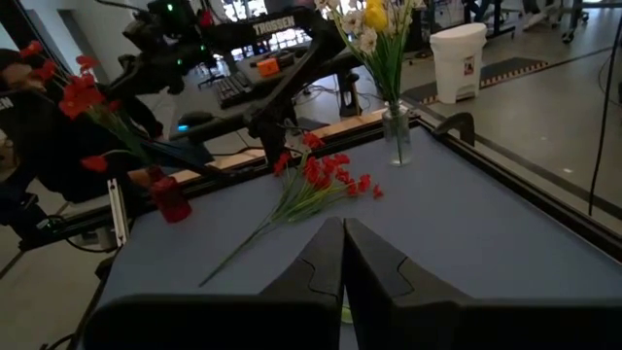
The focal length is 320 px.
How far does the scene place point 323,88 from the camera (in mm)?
3938

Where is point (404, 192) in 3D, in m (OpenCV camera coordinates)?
(0.172, 0.030, 0.595)

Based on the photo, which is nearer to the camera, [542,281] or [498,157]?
[542,281]

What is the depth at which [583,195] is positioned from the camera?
1.689 meters

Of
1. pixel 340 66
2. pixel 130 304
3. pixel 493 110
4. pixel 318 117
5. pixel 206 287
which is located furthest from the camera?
pixel 318 117

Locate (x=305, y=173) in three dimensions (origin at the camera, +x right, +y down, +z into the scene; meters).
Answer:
(-0.018, -0.006, 0.699)

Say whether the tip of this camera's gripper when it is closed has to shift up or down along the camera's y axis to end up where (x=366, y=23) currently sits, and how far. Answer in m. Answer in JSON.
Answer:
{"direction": "up", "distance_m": 0.256}

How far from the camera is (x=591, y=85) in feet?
9.007

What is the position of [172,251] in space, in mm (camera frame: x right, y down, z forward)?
(-272, 144, 603)

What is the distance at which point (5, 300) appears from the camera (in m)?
1.961

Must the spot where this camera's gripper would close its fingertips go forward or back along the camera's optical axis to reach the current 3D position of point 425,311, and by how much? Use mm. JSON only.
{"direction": "back", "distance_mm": 66}

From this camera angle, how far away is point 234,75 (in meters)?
1.292

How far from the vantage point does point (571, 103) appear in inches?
100.61

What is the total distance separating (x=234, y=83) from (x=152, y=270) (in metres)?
0.850

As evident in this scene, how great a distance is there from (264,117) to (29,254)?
9.012 ft

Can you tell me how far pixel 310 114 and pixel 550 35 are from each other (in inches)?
136.26

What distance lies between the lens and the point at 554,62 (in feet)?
10.973

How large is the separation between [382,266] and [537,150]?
2565 mm

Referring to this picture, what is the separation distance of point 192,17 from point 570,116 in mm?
2860

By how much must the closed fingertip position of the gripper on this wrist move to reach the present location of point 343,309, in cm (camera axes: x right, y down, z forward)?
(2.7, 14.8, 28.4)

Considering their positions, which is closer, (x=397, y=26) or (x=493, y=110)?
(x=397, y=26)

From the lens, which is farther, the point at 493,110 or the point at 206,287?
the point at 493,110

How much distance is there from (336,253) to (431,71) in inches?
174.89

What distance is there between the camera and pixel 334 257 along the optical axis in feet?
0.245

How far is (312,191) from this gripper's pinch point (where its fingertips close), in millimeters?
540

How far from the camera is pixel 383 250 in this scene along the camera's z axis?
7.8 centimetres

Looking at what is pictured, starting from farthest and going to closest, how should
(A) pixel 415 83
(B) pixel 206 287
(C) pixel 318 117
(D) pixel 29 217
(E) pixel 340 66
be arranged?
(A) pixel 415 83 > (C) pixel 318 117 > (E) pixel 340 66 > (D) pixel 29 217 > (B) pixel 206 287
